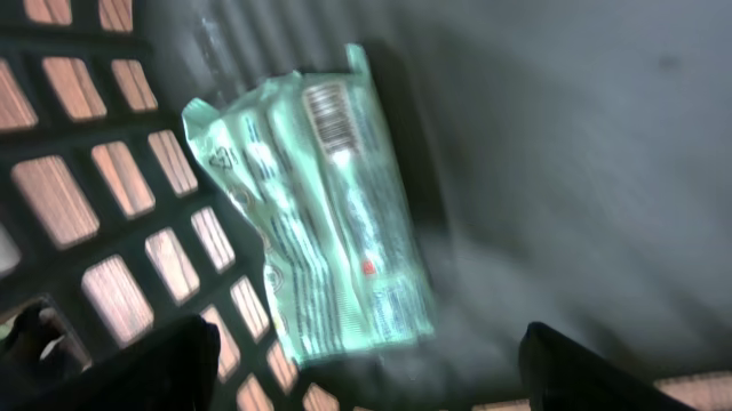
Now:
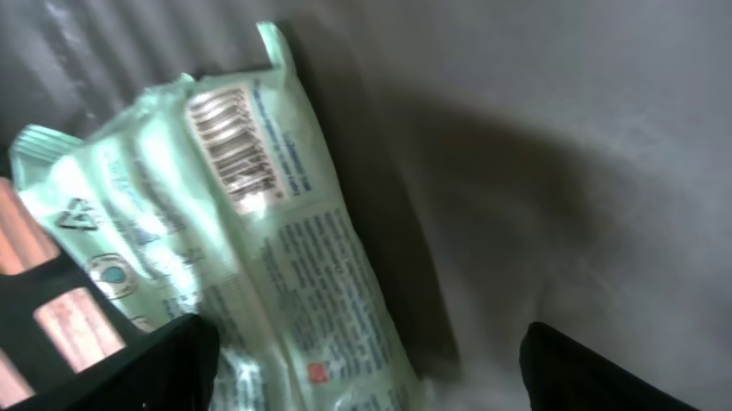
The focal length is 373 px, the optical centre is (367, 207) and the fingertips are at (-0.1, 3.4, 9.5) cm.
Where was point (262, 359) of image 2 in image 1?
[331, 258]
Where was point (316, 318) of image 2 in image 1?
[372, 231]
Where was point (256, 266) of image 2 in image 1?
[336, 196]
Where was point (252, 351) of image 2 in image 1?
[325, 253]
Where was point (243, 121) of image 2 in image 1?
[339, 105]
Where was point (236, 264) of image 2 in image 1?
[323, 194]
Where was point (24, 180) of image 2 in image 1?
[188, 134]
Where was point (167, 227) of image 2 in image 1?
[280, 168]
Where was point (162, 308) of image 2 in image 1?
[270, 222]
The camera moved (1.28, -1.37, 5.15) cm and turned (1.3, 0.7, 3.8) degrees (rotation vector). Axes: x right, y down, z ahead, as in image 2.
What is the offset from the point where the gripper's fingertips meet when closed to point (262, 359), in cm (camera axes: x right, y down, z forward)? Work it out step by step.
Same point in image 1: (331, 258)
Lens distortion: small
Without the rotation = (331, 258) rotated by (-1.3, -0.7, -3.8) degrees = (330, 269)
Parallax in y = 269 − 359 = -90 px
Pixels from centre = 269 − 207 = 62 px
Depth = (focal length × move down − pixels from centre × move ahead) ÷ parallax = (373 × (-1.37) − 62 × 5.15) ÷ (-90) = (-511.01 − 319.3) ÷ (-90) = -830.31 ÷ (-90) = 9.2 cm
Right of the camera = (x − centre x) × depth ÷ focal length = (262 − 367) × 9.2 ÷ 373 = -2.6 cm
Down from the camera = (y − centre y) × depth ÷ focal length = (359 − 207) × 9.2 ÷ 373 = 3.7 cm
Offset = (right, down, depth) − fingertips = (-2.6, 3.7, 9.2) − (-0.1, 3.4, 9.5) = (-2.5, 0.3, -0.3) cm
If I closed now, would that point be between the fingertips? maybe
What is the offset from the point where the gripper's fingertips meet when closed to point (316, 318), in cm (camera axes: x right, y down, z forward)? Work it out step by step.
Same point in image 1: (372, 231)
Lens distortion: small
Without the rotation = (372, 231) rotated by (-1.3, -0.7, -3.8) degrees = (369, 239)
Parallax in y = 239 − 318 = -79 px
Pixels from centre = 239 − 207 = 32 px
Depth = (focal length × move down − pixels from centre × move ahead) ÷ parallax = (373 × (-1.37) − 32 × 5.15) ÷ (-79) = (-511.01 − 164.8) ÷ (-79) = -675.81 ÷ (-79) = 8.6 cm
Right of the camera = (x − centre x) × depth ÷ focal length = (316 − 367) × 8.6 ÷ 373 = -1.2 cm
Down from the camera = (y − centre y) × depth ÷ focal length = (318 − 207) × 8.6 ÷ 373 = 2.6 cm
Offset = (right, down, depth) − fingertips = (-1.2, 2.6, 8.6) − (-0.1, 3.4, 9.5) = (-1.1, -0.8, -0.9) cm
If I closed now, would that point be between the fingertips? maybe
